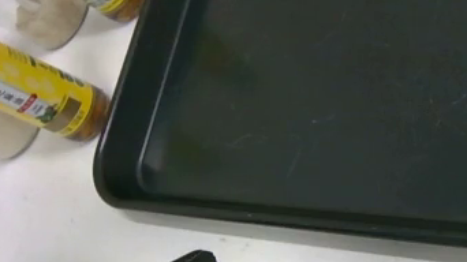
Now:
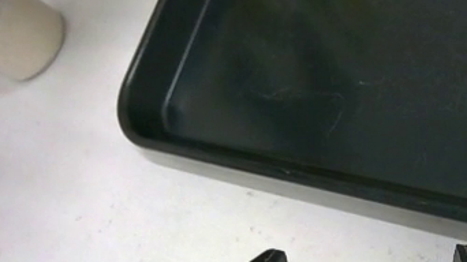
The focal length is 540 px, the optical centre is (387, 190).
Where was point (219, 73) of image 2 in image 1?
[185, 128]
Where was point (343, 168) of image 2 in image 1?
[304, 204]
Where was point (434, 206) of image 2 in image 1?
[386, 230]
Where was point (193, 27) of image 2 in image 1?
[158, 89]
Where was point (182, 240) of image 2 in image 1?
out of view
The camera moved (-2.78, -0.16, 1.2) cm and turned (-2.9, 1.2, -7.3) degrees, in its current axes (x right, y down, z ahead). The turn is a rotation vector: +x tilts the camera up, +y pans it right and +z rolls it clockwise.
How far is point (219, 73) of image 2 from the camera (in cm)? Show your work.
Match in image 1: (185, 128)
Lens distortion: small
Without the rotation = (185, 128) rotated by (2.9, -1.2, 7.3) degrees = (182, 73)
Disparity in x = 182 - 219 = -37 px
Pixels from centre = 182 - 387 = -205 px
Depth = (focal length × move right - pixels from centre × move ahead) / disparity = (540 × (-2.78) - (-205) × 1.2) / (-37) = (-1501.2 - (-246)) / (-37) = -1255.2 / (-37) = 33.9 cm
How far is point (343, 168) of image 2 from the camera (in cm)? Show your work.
Match in image 1: (304, 204)
Lens distortion: small
Without the rotation = (304, 204) rotated by (2.9, -1.2, 7.3) degrees = (293, 165)
Disparity in x = 293 - 343 = -50 px
Pixels from centre = 293 - 387 = -94 px
Depth = (focal length × move right - pixels from centre × move ahead) / disparity = (540 × (-2.78) - (-94) × 1.2) / (-50) = (-1501.2 - (-112.8)) / (-50) = -1388.4 / (-50) = 27.8 cm
